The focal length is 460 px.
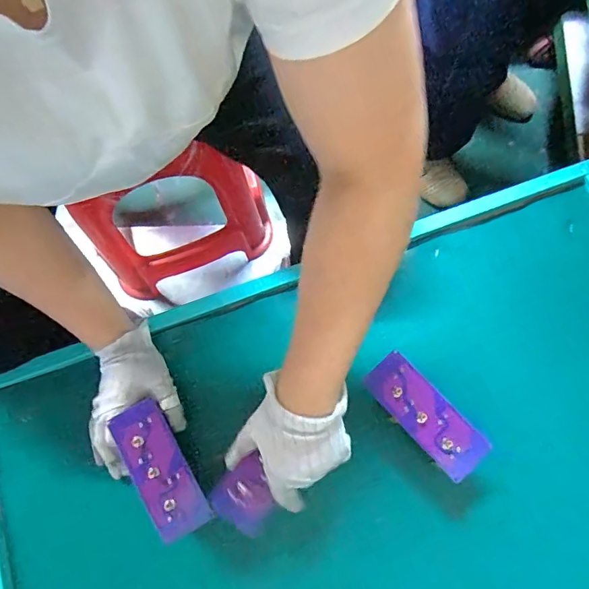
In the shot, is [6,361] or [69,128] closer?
[69,128]

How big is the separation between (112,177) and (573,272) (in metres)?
0.59

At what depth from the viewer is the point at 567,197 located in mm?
625

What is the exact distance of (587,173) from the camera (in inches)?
23.69

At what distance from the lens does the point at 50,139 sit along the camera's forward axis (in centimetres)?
28.5

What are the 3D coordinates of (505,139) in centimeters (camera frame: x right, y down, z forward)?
(56.0, -41.3, 121.7)

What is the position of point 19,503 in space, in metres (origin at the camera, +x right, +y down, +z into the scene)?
(-0.315, 0.240, 0.524)

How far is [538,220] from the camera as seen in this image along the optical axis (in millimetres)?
643

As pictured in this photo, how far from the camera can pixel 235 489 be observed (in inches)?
18.14

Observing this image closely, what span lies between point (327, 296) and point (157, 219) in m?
0.84

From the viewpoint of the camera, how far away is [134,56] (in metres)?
0.26

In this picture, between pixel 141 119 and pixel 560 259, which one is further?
pixel 560 259

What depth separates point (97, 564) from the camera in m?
0.55

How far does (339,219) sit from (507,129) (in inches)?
42.06

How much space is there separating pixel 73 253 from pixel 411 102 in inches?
13.28

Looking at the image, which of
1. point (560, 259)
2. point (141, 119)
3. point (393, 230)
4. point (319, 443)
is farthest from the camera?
point (560, 259)

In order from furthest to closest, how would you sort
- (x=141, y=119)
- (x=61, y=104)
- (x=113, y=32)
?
(x=141, y=119) > (x=61, y=104) > (x=113, y=32)

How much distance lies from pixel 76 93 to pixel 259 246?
82.1 centimetres

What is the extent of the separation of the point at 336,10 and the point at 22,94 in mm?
179

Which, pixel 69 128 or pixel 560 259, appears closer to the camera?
pixel 69 128

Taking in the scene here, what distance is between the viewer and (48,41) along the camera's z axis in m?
0.23

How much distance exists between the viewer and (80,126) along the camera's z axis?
0.937 ft

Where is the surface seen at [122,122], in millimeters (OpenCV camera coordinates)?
(-111, -111, 296)
